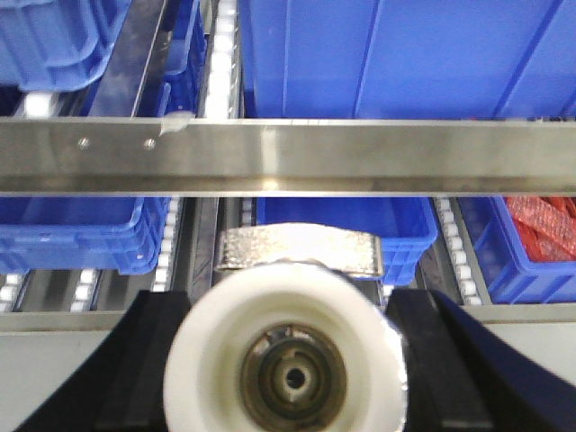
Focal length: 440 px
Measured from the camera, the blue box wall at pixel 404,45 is 0.355 metres away.
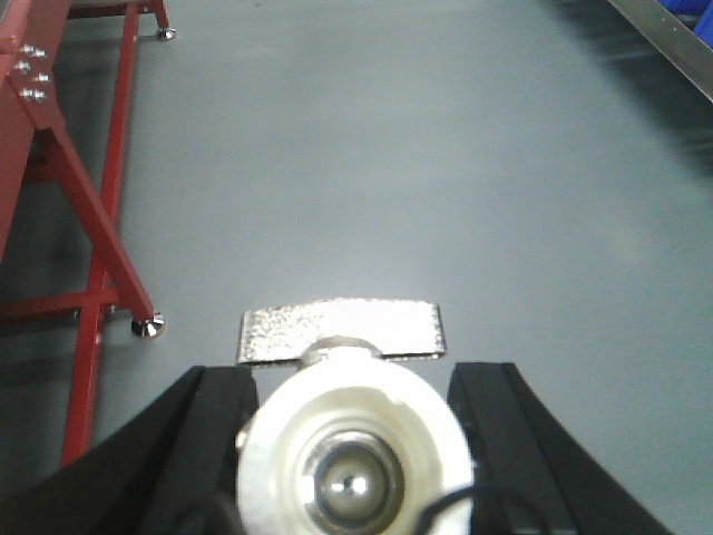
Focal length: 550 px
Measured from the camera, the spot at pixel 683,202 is 1.591 metres away.
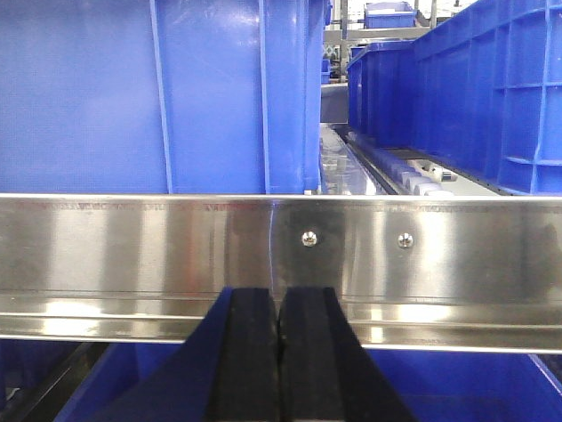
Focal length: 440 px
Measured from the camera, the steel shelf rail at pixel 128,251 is 0.270 metres away.
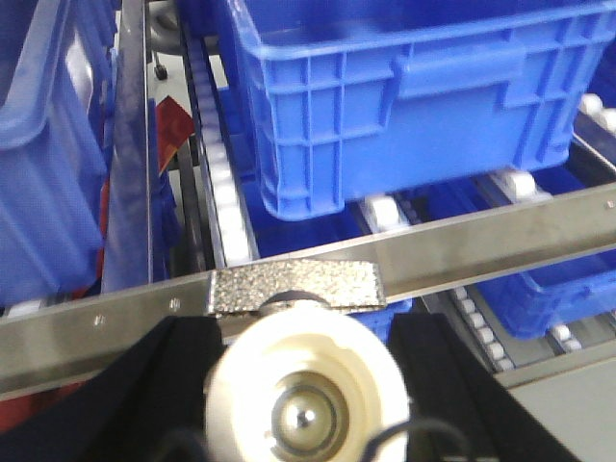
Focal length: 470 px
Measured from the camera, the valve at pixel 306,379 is 0.097 metres away.
